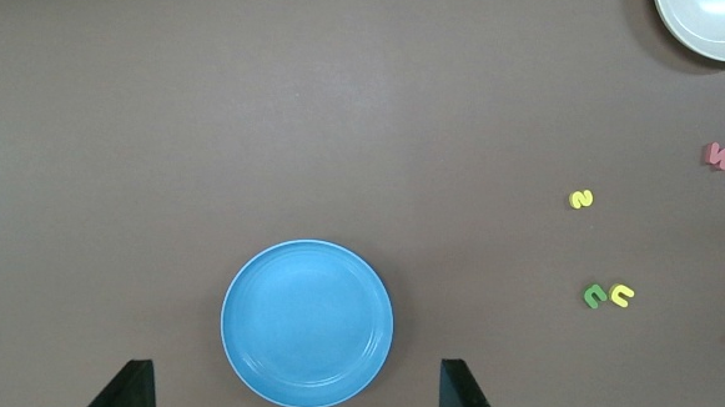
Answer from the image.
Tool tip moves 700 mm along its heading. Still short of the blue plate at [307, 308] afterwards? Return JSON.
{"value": false}

